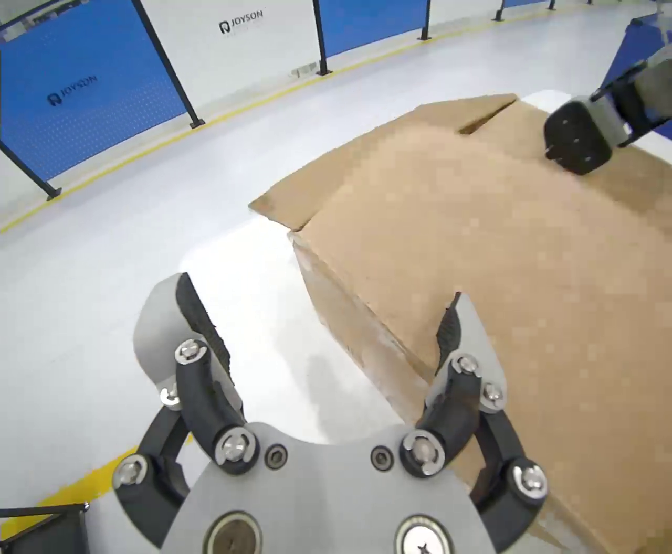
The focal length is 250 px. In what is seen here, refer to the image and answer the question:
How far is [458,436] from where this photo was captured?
6.5 cm

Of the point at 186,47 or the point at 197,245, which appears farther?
the point at 186,47

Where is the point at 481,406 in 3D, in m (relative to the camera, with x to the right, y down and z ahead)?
(0.050, 0.039, 0.078)

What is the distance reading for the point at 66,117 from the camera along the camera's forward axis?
1.83m

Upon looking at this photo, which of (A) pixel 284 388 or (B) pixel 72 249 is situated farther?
(B) pixel 72 249

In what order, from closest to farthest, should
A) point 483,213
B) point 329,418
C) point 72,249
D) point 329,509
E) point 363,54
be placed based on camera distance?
point 329,509 < point 483,213 < point 329,418 < point 72,249 < point 363,54

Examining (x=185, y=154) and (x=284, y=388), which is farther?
(x=185, y=154)

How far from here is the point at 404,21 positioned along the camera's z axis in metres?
2.73

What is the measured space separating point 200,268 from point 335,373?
273 millimetres

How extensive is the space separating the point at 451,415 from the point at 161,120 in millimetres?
3068

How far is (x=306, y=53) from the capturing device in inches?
98.13

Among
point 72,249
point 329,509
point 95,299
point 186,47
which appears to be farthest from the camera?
point 186,47

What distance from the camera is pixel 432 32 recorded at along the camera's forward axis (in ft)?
9.86

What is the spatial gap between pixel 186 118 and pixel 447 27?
351.5 cm

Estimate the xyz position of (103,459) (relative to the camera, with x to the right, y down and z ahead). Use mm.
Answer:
(-847, 671, 876)

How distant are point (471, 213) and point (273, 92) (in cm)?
317.8

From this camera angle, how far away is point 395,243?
16.9 centimetres

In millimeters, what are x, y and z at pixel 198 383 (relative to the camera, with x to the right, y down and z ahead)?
(-38, 29, 73)

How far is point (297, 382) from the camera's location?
28.1cm

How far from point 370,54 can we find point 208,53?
1873 mm

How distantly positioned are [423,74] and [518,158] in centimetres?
297.1

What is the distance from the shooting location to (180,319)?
0.276 feet

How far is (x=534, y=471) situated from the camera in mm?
64
